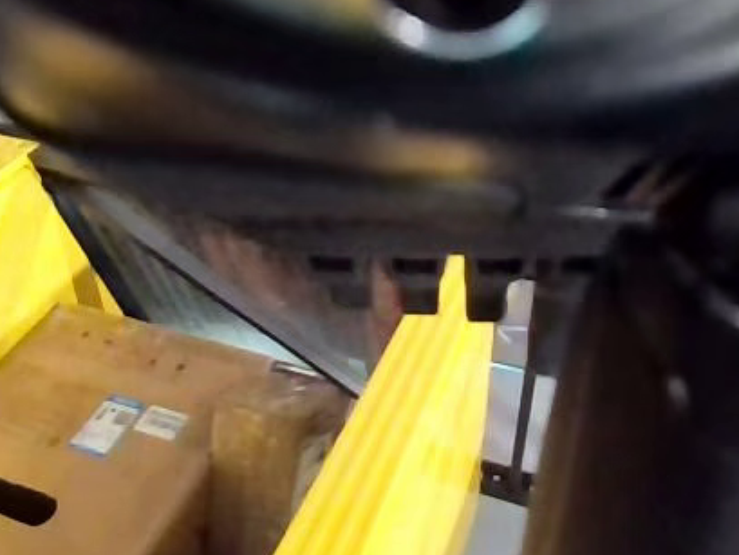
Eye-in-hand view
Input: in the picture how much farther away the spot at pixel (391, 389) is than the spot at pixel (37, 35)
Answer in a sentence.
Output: The depth of the spot at pixel (391, 389) exceeds that of the spot at pixel (37, 35) by 28.2 centimeters.
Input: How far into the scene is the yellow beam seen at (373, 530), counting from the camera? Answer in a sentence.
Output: The distance between the lens and the yellow beam seen at (373, 530) is 27.6 centimeters.
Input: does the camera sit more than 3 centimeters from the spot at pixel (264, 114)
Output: yes
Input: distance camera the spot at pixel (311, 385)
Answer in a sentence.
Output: The spot at pixel (311, 385) has a depth from the camera of 56.0 centimeters.
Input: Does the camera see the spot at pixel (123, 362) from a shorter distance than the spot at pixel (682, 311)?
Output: no
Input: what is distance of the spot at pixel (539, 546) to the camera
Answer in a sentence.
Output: The camera sees the spot at pixel (539, 546) at a depth of 6.3 centimeters.
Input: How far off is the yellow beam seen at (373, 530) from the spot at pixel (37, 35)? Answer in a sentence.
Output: The distance of the spot at pixel (37, 35) from the yellow beam seen at (373, 530) is about 27.4 centimeters.
